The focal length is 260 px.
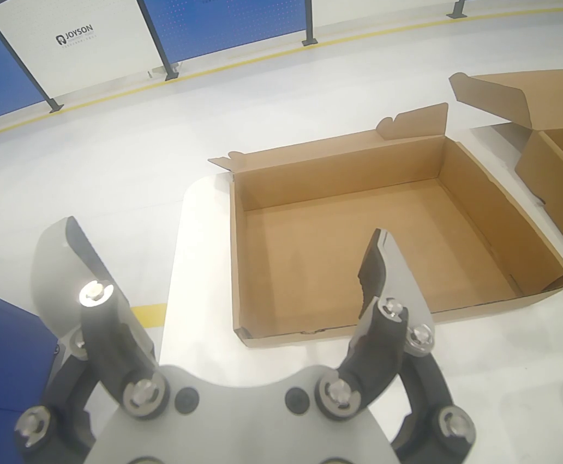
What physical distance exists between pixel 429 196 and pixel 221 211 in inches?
12.41

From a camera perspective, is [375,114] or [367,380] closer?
[367,380]

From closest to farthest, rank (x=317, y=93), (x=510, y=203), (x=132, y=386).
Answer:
(x=132, y=386) → (x=510, y=203) → (x=317, y=93)

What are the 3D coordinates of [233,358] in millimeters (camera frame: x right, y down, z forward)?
(-55, 144, 296)

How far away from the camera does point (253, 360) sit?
293mm

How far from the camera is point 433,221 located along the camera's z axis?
1.227 feet

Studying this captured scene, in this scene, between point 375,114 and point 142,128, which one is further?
point 142,128

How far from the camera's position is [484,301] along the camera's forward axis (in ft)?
1.001

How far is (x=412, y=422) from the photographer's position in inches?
3.05

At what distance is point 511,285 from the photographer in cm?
31.0

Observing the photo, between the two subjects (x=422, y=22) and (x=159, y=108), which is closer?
(x=159, y=108)

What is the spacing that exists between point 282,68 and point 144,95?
4.730 ft

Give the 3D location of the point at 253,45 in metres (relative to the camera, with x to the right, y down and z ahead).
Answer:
(-0.279, -1.986, 2.625)

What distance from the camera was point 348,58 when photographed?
2.332m

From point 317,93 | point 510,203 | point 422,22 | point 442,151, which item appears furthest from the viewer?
point 422,22

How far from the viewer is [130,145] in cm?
193.7

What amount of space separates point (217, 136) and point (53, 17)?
2117 millimetres

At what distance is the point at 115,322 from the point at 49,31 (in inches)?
139.26

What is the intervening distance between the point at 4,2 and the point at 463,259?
3702 mm

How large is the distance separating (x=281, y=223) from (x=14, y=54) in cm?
364.2

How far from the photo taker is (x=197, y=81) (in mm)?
2464

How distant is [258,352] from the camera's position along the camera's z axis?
297mm

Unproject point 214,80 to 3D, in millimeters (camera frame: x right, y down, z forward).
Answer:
(-654, -1501, 2424)
